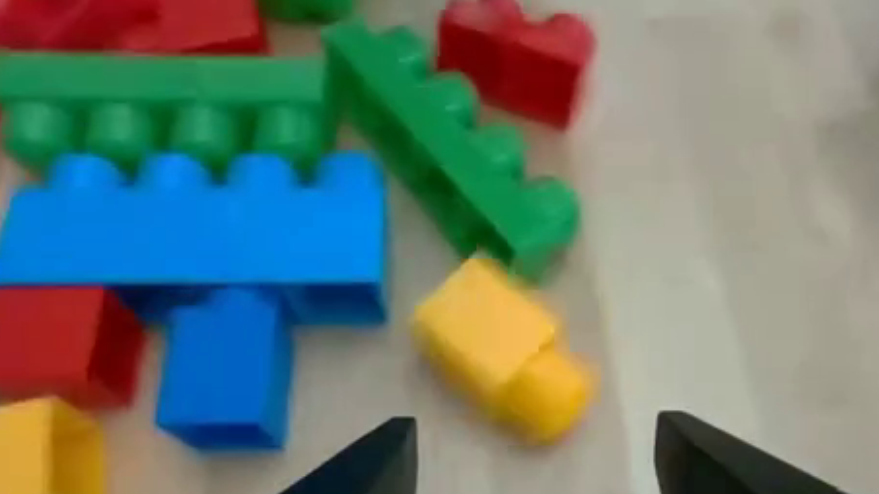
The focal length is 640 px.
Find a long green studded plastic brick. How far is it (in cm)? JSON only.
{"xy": [119, 105], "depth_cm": 23.7}
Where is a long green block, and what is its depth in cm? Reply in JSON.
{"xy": [504, 214], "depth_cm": 21.5}
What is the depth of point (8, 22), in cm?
24.1
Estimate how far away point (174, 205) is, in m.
0.218
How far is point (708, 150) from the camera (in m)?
0.269
